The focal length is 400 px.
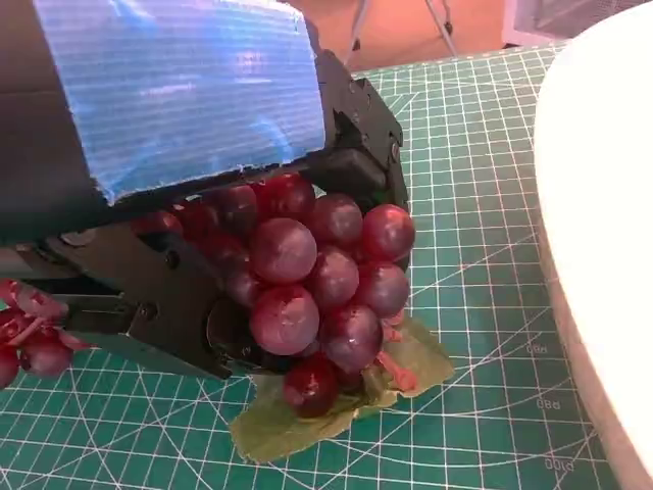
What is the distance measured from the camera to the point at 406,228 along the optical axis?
0.348 feet

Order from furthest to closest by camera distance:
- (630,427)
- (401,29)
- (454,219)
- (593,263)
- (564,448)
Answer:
(401,29) → (454,219) → (564,448) → (593,263) → (630,427)

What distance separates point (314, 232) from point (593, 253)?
63 millimetres

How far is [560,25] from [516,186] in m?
1.973

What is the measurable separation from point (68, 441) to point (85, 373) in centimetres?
2.7

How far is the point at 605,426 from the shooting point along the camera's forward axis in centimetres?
7.4

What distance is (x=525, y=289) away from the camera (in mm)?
148

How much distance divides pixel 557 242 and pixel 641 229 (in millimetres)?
84

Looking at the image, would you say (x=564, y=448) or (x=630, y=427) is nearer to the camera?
(x=630, y=427)

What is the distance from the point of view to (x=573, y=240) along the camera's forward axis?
8.7 centimetres

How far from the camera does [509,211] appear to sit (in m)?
0.176

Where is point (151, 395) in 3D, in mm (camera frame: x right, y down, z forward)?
(-66, 56, 151)

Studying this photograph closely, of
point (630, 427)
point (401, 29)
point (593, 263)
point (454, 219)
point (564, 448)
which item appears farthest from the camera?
point (401, 29)

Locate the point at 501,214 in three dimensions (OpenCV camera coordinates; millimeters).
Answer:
(78, -14, 176)

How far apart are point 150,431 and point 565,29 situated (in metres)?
2.117

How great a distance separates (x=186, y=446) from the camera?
0.445 ft

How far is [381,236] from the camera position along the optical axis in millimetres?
105

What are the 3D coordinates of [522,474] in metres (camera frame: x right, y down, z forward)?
(0.055, 0.063, 0.109)

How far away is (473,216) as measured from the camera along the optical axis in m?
0.179

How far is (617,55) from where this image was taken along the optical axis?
14.3 centimetres

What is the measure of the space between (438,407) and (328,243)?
6.6cm

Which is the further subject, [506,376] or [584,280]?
[506,376]
